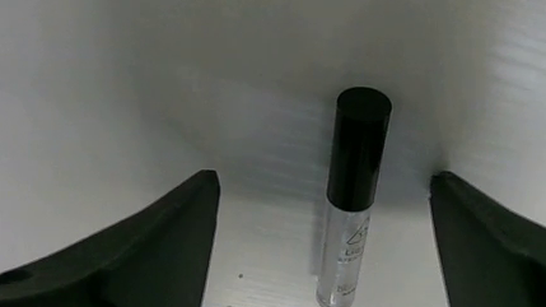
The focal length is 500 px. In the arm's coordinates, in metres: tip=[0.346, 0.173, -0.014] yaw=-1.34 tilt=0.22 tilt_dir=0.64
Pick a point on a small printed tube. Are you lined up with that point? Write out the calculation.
Small printed tube: pixel (364, 108)
Where the gripper would land: (323, 178)
Gap right in the picture ≈ 0.011 m
Gap up in the picture ≈ 0.031 m
Picture right, in the arm's axes = (cos(yaw), sin(yaw)) = (cos(-1.34), sin(-1.34)) = (0.229, -0.973)
Picture up, in the arm's axes = (-sin(yaw), cos(yaw)) = (0.973, 0.229)
Move = gap right * picture right + gap up * picture up = 0.011 * (0.229, -0.973) + 0.031 * (0.973, 0.229) = (0.033, -0.004) m
Goal = tip + move = (0.346, 0.173) + (0.033, -0.004) = (0.379, 0.169) m
Length of the move = sqrt(0.033^2 + (-0.004)^2) = 0.033 m
Lined up (within 0.02 m)? 0.033 >= 0.02, so no
